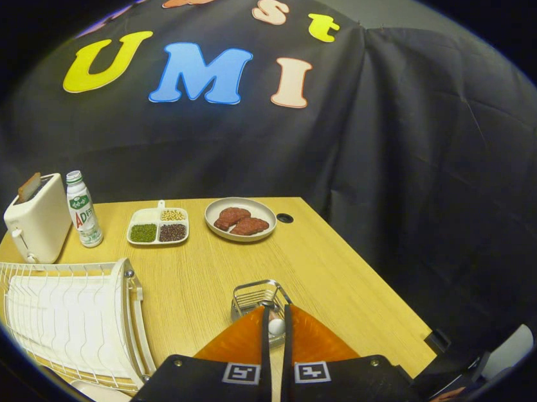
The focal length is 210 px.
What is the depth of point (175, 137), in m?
0.615
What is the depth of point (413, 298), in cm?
76.4
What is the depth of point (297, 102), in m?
0.740
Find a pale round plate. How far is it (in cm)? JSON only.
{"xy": [262, 212], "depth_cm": 61.2}
